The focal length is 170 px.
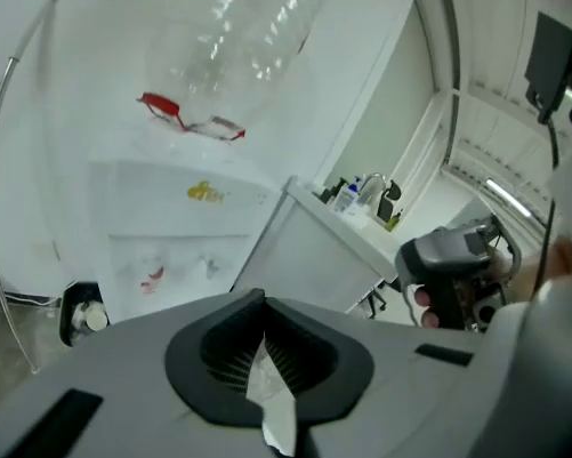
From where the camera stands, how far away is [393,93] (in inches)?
37.26

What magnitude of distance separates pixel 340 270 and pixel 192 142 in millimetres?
542

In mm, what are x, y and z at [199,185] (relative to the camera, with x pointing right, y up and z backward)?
(-107, 54, -192)

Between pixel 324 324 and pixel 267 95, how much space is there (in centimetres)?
55.0

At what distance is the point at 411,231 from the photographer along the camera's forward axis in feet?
12.35

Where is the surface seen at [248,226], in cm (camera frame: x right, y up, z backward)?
(-6.8, 0.4, -30.5)

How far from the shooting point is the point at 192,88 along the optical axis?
272 mm

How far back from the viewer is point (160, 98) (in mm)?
158

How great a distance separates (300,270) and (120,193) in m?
0.63

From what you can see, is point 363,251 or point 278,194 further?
point 363,251

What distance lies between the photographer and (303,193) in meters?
0.67

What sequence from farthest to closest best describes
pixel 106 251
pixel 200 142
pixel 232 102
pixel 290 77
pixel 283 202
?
pixel 283 202 > pixel 290 77 > pixel 232 102 > pixel 200 142 > pixel 106 251

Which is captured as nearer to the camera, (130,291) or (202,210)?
(202,210)

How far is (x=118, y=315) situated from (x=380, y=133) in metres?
1.68

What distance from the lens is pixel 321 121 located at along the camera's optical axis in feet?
1.97

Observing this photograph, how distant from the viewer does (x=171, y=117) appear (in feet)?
0.60

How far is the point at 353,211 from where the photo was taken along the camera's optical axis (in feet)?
3.44

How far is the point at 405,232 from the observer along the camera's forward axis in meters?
3.79

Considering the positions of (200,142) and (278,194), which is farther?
(278,194)

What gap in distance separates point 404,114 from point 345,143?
1.14m

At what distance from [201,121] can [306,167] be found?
1.583ft

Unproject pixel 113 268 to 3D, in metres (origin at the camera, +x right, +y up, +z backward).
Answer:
(-0.251, -0.066, -0.179)

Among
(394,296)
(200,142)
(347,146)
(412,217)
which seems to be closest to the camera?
(200,142)
